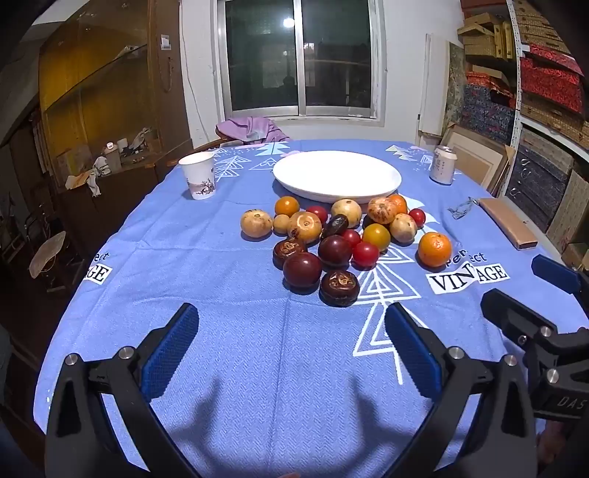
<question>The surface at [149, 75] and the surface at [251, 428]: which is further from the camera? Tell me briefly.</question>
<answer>the surface at [149, 75]</answer>
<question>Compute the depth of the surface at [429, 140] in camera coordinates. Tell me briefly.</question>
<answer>Close to 1385 millimeters.</answer>
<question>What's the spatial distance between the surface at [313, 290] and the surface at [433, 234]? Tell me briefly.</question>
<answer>I get 171 millimeters.</answer>
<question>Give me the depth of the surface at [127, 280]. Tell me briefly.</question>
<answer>Roughly 250 millimeters from the viewpoint.</answer>
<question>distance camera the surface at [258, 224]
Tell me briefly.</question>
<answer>Roughly 302 millimeters from the viewpoint.</answer>
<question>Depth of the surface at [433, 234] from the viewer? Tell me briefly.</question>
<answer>I'd estimate 251 millimeters.</answer>
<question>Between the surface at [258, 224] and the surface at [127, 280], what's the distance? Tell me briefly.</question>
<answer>Best guess: 204 millimeters.</answer>
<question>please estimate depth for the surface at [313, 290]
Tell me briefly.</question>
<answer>Somewhere near 239 millimeters.</answer>
